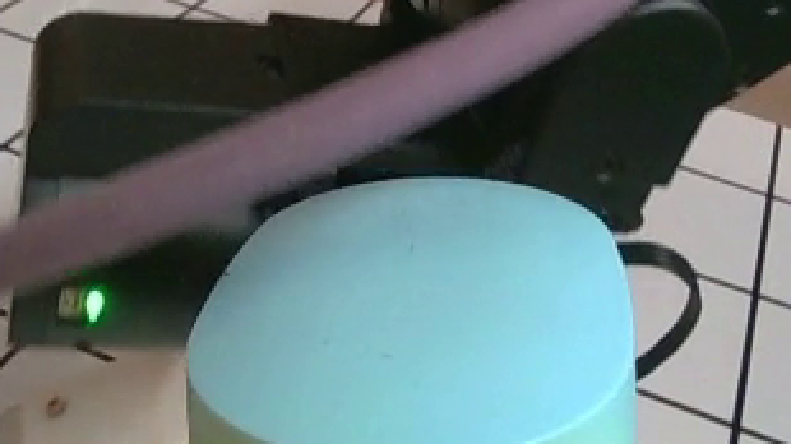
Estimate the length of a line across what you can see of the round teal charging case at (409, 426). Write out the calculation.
True span: about 3.6 cm
Edge pixels: (190, 426), (634, 426)
Apparent span = 634 - 190 = 444 px
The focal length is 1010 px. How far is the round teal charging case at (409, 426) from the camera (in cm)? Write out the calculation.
Depth = focal length * true span / apparent span = 1010 * 3.6 / 444 = 8.2 cm
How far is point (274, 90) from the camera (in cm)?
20.2
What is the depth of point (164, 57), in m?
0.20
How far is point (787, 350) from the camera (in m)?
0.50
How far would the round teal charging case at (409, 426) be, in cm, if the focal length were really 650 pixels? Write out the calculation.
Depth = focal length * true span / apparent span = 650 * 3.6 / 444 = 5.3 cm
